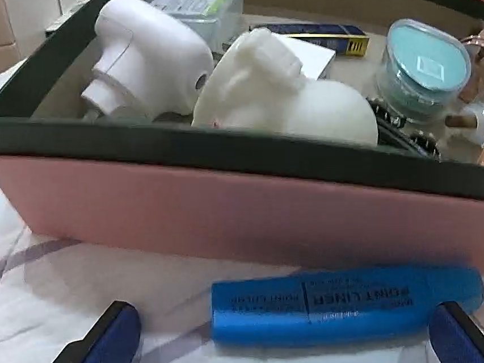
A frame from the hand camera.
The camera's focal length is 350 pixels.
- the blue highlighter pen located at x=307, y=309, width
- Roughly 2.4 centimetres
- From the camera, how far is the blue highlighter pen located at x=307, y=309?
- Roughly 10.7 centimetres
